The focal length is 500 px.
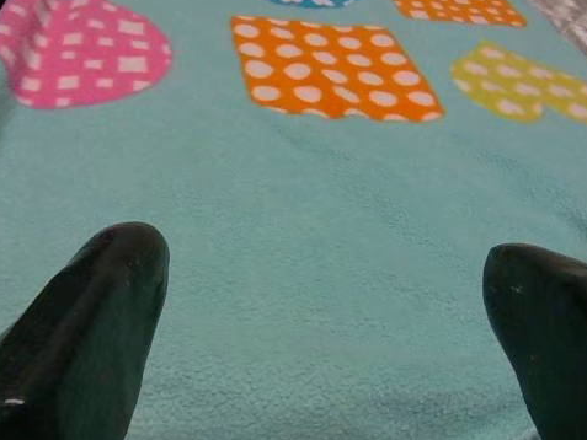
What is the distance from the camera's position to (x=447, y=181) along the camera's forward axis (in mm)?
294

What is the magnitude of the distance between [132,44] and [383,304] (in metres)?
0.25

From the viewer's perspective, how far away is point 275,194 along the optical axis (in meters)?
0.26

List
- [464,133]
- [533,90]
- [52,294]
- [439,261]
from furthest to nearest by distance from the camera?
[533,90] > [464,133] > [439,261] > [52,294]

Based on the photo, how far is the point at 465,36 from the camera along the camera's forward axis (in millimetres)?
449

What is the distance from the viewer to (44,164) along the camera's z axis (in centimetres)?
24.9

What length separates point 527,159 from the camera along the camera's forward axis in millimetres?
324

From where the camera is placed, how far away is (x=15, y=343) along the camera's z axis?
0.06m

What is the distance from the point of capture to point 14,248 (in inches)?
8.30

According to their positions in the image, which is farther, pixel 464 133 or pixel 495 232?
pixel 464 133

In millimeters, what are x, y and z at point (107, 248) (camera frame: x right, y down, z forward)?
(-31, 5, 84)

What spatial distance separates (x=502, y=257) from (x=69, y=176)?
21.4cm

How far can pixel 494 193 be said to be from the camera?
11.52 inches

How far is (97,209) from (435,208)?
0.17m

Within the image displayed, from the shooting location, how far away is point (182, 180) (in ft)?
0.84

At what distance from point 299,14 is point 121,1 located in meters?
0.14

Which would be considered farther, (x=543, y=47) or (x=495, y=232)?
(x=543, y=47)

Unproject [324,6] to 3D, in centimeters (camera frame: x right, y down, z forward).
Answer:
(2.7, -18.7, 44.1)

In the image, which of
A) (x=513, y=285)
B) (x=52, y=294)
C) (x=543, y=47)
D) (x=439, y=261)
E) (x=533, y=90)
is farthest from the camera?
(x=543, y=47)

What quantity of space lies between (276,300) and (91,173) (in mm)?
115

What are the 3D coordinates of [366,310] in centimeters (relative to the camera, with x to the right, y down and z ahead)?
(3.2, 3.9, 21.9)

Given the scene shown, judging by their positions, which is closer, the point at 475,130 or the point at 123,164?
the point at 123,164

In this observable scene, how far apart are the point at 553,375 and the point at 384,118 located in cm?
26.9
